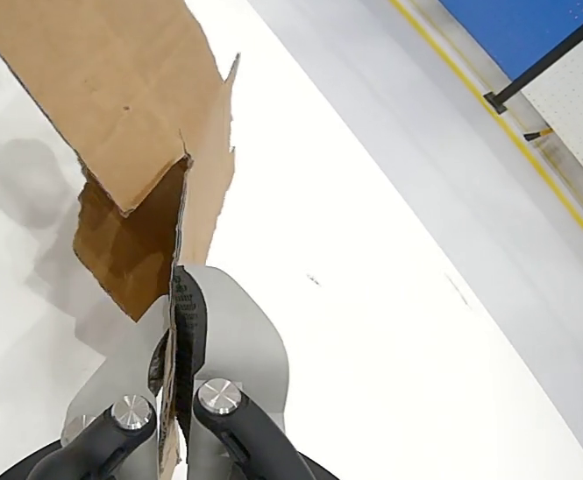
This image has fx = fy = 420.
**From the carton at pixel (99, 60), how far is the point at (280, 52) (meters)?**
0.297 m

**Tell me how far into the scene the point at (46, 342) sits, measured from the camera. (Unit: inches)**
7.1 in

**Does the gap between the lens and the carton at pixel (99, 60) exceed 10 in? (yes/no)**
no

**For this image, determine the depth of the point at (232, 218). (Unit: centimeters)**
28.3 cm

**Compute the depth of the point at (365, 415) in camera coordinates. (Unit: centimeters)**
26.4 cm

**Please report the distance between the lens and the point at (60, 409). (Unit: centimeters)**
16.8 cm

